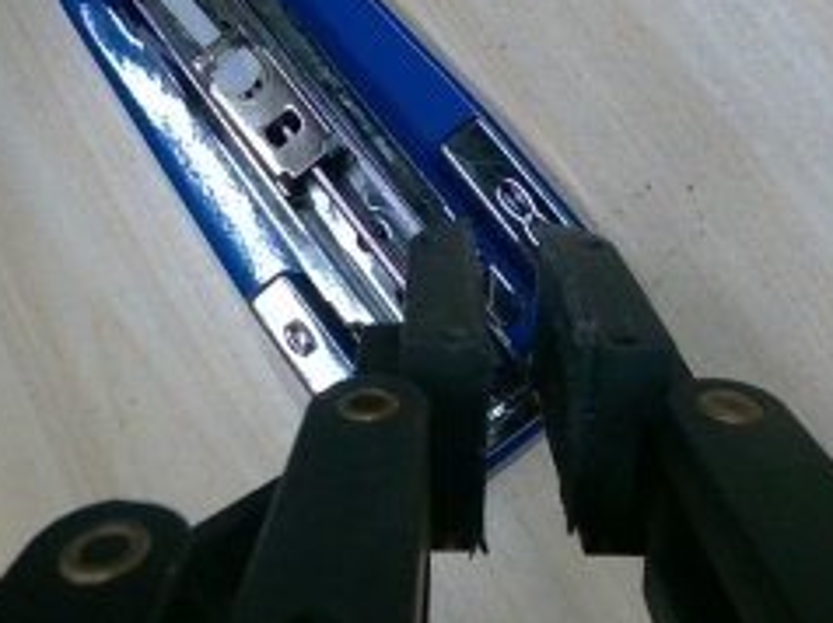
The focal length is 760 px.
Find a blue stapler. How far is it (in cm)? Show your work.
Location: (323, 145)
Opposite edges: (165, 169), (376, 0)
Apparent size = √((376 - 165)² + (169 - 0)²) = 270 px
Physical size ≈ 5.1 cm
Distance from the camera = focal length · physical size / apparent size = 760 · 5.1 / 270 = 14.4 cm
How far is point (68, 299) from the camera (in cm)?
15.8
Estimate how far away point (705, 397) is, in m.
0.073
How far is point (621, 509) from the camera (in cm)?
7.8
